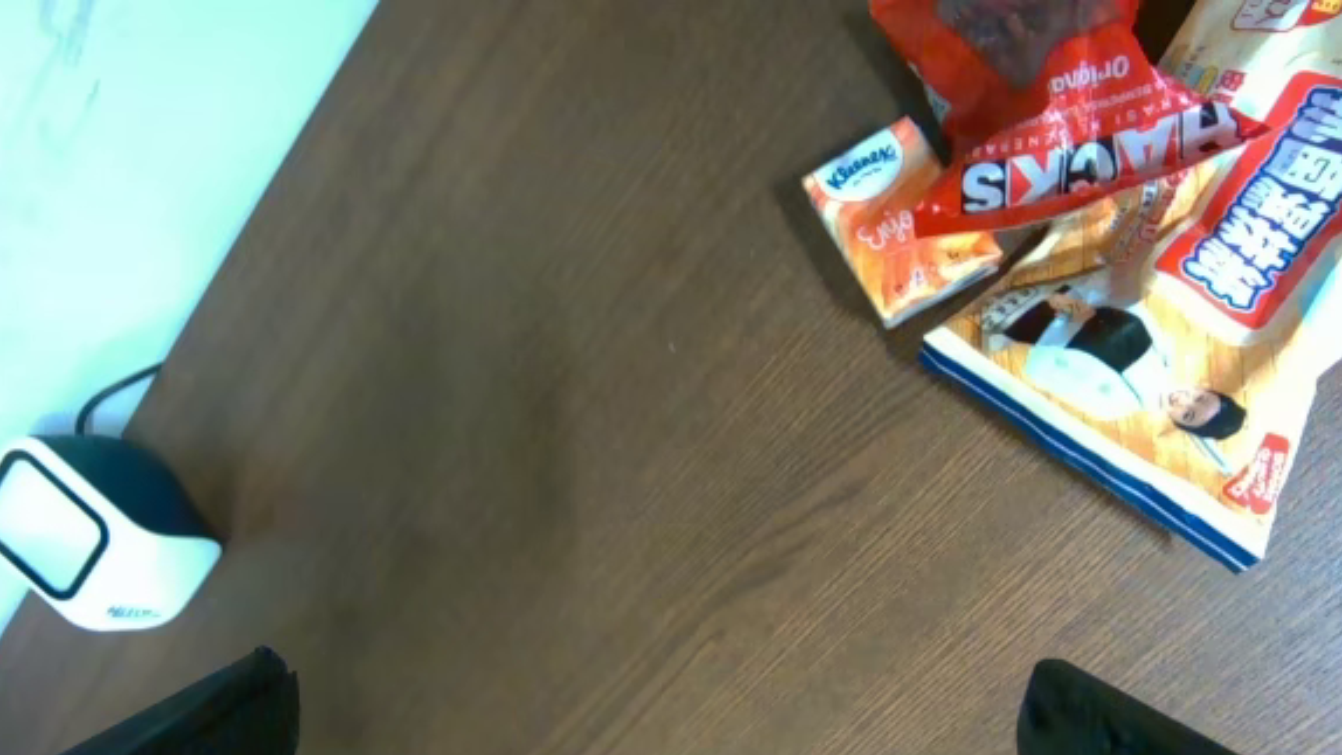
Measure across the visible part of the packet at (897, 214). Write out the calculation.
Actual size ≈ 7.4 cm
Edge pixels: (856, 145), (945, 293)
Size in the image = √((945 - 856)² + (293 - 145)²) = 173 px
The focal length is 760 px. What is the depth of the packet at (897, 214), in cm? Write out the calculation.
Depth = focal length · actual size / size in the image = 760 · 7.4 / 173 = 32.5 cm
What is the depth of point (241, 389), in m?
0.51
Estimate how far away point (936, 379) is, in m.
0.33
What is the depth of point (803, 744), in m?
0.35
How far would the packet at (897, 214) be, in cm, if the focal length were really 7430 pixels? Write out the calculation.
Depth = focal length · actual size / size in the image = 7430 · 7.4 / 173 = 317.8 cm
